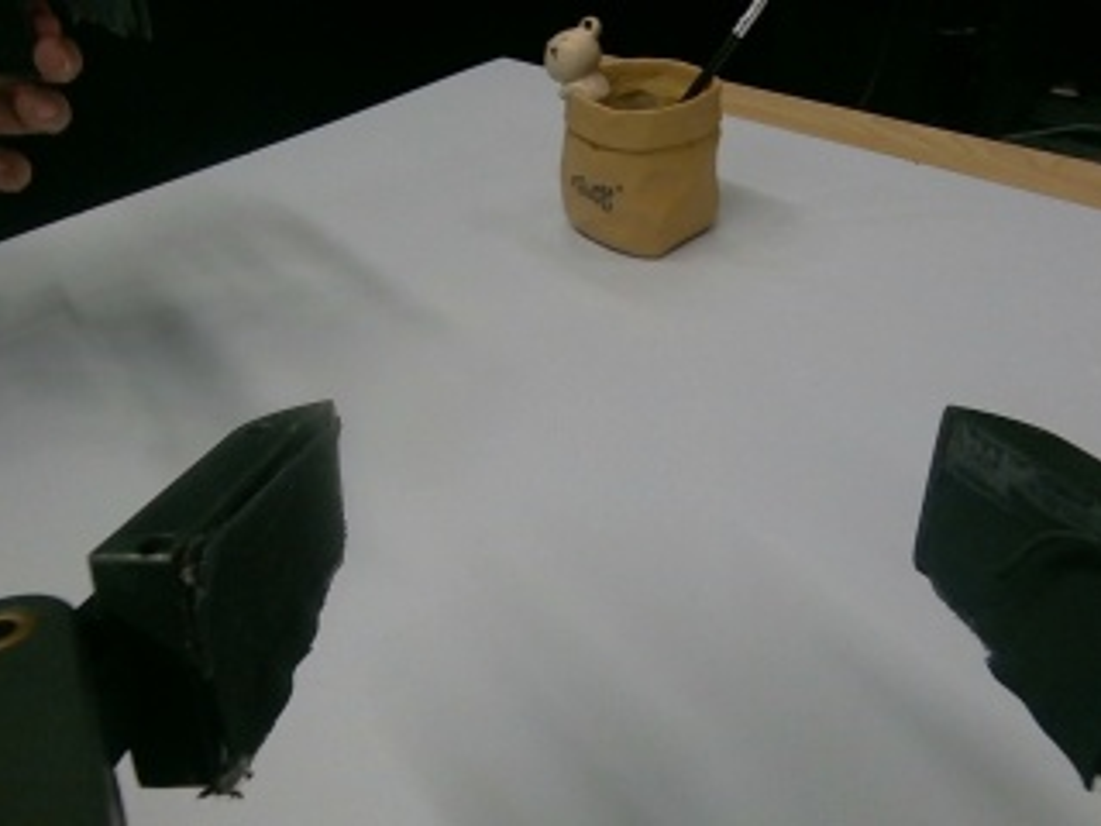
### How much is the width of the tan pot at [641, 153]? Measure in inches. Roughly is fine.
I'd put it at 3 inches.

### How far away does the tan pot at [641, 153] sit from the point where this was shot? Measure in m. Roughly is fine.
I'd estimate 0.35 metres.

